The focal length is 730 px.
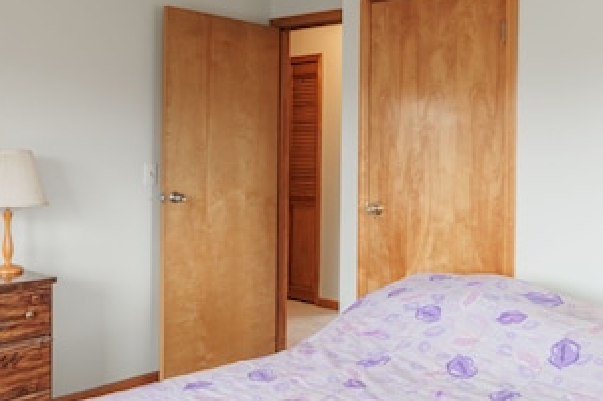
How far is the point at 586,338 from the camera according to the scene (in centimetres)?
218

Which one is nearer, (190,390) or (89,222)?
(190,390)

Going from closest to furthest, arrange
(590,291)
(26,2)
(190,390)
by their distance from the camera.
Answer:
(190,390) < (590,291) < (26,2)

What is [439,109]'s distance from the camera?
130 inches

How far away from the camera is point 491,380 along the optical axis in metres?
2.20

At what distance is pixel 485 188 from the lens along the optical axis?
10.3 feet

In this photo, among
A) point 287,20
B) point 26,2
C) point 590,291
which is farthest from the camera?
point 287,20

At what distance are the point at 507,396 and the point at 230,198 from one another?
2.51 meters

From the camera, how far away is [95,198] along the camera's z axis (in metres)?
3.88

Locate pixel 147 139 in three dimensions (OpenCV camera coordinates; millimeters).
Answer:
(-827, -340, 4067)

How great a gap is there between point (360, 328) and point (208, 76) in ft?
6.67

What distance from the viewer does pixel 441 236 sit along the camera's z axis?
330 cm

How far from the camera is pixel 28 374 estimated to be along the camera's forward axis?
10.3ft

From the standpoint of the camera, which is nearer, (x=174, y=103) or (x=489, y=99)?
(x=489, y=99)

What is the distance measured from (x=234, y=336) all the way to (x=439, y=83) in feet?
6.46

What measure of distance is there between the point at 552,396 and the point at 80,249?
256 cm

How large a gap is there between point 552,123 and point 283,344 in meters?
2.35

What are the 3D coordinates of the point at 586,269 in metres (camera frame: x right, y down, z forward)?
(1.14, 0.28, 2.81)

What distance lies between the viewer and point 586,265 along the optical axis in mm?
2807

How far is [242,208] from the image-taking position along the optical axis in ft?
14.3

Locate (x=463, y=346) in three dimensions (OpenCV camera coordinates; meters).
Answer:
(0.53, 0.47, 2.35)

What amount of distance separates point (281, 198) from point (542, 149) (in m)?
1.98
